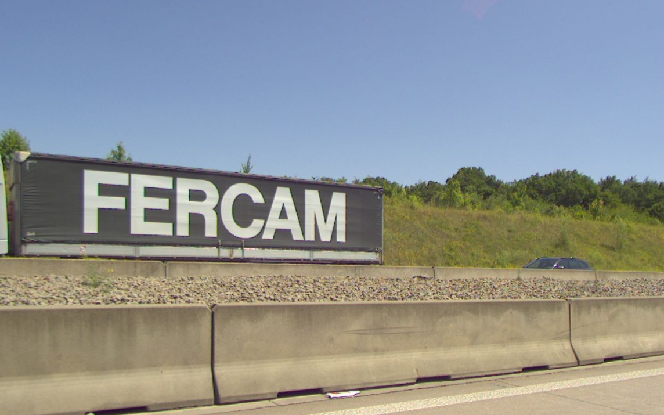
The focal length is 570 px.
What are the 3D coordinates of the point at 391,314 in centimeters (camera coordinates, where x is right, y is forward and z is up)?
(77, 735, -133)

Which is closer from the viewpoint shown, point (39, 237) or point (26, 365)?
point (26, 365)

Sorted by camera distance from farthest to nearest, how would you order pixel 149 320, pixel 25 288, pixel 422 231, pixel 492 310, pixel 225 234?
pixel 422 231, pixel 225 234, pixel 492 310, pixel 25 288, pixel 149 320

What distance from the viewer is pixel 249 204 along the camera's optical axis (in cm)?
2082

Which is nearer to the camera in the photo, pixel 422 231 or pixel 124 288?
pixel 124 288

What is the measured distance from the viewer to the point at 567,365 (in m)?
8.54

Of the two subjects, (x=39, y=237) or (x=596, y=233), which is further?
(x=596, y=233)

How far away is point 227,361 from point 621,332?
7456 millimetres

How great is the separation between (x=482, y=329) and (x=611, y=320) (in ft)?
10.8

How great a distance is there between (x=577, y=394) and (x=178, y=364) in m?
4.56

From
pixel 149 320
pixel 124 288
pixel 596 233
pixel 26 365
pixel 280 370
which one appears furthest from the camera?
pixel 596 233

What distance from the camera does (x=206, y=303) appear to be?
20.0ft

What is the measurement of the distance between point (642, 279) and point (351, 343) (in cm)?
1153

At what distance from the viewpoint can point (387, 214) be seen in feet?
79.8

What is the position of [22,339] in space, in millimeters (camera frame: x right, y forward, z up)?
(-2880, 5139, -1169)

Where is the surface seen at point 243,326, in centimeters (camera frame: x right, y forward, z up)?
(-99, 628, -128)

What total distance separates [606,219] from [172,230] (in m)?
57.0

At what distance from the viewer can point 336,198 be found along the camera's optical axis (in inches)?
904

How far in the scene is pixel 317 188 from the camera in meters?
22.5

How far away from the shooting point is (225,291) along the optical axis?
8032mm

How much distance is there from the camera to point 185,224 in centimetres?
1946

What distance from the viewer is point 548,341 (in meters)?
8.94

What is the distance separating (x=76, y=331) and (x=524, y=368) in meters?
6.15
